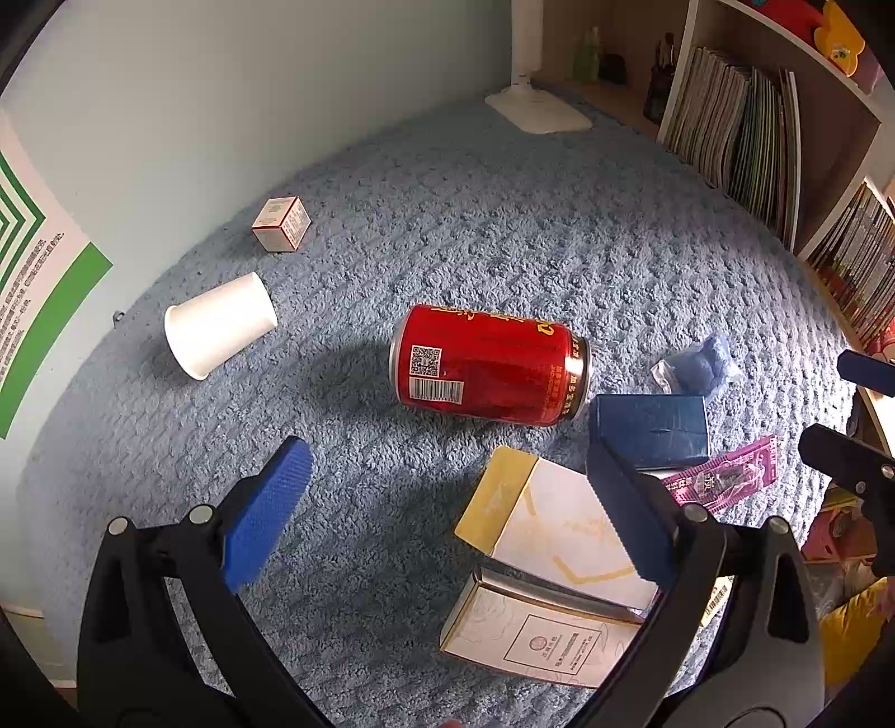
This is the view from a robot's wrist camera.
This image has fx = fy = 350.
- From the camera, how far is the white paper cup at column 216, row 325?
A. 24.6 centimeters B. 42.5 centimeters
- A. 24.6 centimeters
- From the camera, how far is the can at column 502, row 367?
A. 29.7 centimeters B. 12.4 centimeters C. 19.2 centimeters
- C. 19.2 centimeters
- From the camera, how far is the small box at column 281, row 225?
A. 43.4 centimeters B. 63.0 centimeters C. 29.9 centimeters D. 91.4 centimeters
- C. 29.9 centimeters
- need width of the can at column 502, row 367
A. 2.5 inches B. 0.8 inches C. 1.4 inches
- A. 2.5 inches
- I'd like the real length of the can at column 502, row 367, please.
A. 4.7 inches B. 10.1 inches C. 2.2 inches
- A. 4.7 inches
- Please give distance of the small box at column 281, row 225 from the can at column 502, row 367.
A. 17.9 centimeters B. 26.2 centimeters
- B. 26.2 centimeters
